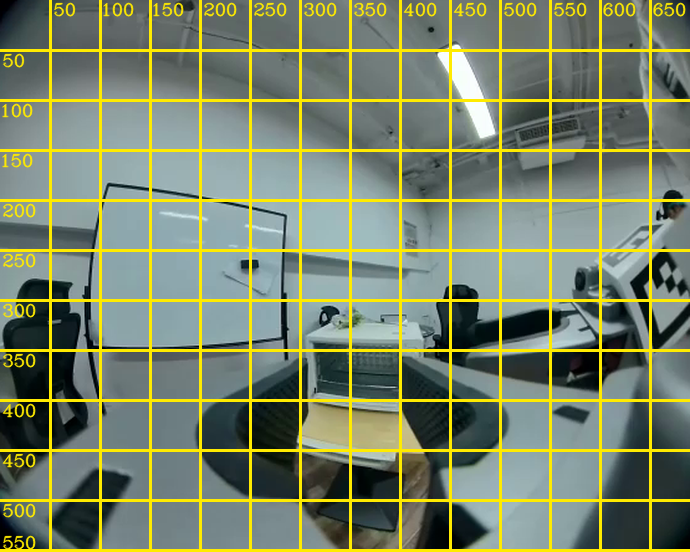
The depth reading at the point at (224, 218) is 104 cm.
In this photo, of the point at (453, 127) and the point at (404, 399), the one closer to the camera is the point at (404, 399).
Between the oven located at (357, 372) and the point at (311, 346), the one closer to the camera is the point at (311, 346).
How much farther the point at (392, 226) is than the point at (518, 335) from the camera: 234 cm.
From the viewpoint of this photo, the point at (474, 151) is 207 cm away.
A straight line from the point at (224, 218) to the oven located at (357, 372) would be 117 cm long.
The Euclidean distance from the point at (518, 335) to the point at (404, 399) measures 15 cm.
